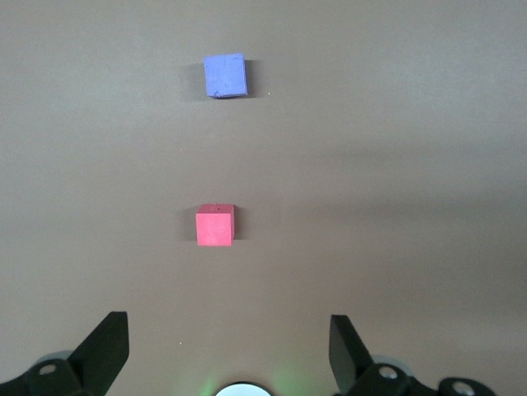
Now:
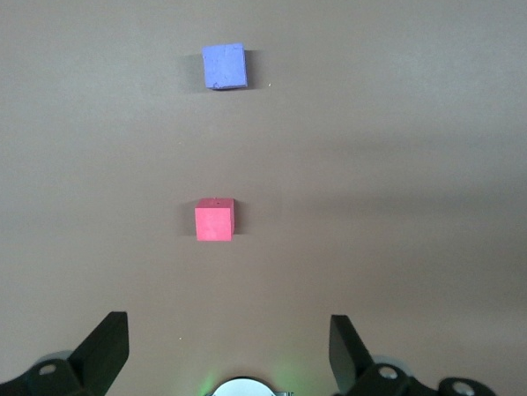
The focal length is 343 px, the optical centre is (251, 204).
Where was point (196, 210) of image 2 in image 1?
[197, 215]
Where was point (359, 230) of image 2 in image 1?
[358, 236]
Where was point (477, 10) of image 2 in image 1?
[469, 22]
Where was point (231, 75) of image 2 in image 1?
[231, 84]
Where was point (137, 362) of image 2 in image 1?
[138, 367]
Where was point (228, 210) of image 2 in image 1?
[229, 216]
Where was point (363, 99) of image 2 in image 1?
[360, 107]
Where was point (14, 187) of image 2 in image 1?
[18, 193]
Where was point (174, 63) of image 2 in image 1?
[176, 72]
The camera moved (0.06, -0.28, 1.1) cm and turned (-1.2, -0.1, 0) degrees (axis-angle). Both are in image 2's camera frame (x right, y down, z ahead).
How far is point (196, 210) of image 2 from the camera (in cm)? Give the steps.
Match in image 1: (197, 215)
Lens distortion: small
Corrected for the turn = (197, 215) rotated by (1.2, 0.1, 0) degrees = (198, 208)
Shift in x = 198 - 196 = 2 px, too small to triangulate
Depth by eye ≈ 57.7 cm
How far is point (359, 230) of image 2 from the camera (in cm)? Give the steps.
Match in image 1: (358, 236)
Lens distortion: small
Corrected for the turn = (358, 236) rotated by (1.2, 0.1, 0) degrees = (358, 229)
Shift in x = 358 - 359 = -1 px, too small to triangulate
Depth by eye ≈ 63.6 cm
